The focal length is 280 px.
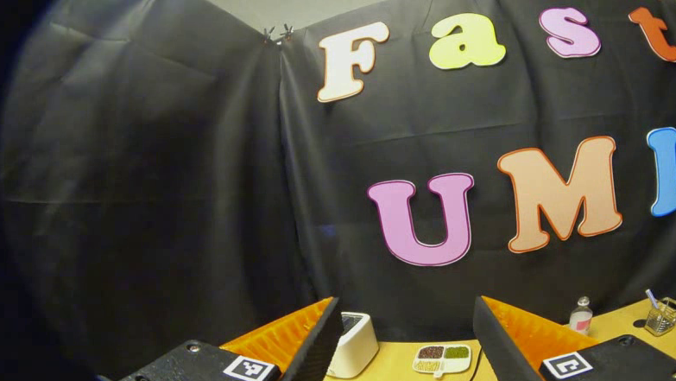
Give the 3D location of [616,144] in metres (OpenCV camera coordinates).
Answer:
(0.743, -0.138, 0.452)

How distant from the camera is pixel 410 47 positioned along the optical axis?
2.429 feet

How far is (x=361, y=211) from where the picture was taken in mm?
810

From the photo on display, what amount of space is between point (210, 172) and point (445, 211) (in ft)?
2.037

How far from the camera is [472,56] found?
2.156ft

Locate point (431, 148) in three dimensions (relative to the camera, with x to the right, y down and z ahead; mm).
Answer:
(252, -132, 714)

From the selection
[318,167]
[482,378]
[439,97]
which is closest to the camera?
[482,378]

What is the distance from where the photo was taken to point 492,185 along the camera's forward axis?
2.087 feet

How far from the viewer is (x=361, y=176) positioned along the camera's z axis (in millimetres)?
808

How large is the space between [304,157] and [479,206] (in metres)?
0.572

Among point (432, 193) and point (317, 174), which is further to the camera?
point (317, 174)

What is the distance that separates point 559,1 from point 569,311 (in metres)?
1.167

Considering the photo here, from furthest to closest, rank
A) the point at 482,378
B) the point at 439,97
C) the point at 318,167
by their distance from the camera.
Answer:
the point at 318,167, the point at 439,97, the point at 482,378

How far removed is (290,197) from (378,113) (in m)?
0.421

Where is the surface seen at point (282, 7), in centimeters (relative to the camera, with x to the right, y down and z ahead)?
(-30.2, -87.8, 94.4)

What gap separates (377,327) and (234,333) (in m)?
0.458

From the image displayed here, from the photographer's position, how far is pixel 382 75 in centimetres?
78.2

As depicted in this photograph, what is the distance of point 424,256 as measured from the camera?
72.4 centimetres

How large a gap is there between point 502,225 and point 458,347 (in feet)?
1.388

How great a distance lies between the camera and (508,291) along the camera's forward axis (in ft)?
1.987

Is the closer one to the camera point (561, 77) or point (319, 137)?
point (561, 77)

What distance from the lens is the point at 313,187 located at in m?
0.885

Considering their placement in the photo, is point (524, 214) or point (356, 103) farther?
point (356, 103)
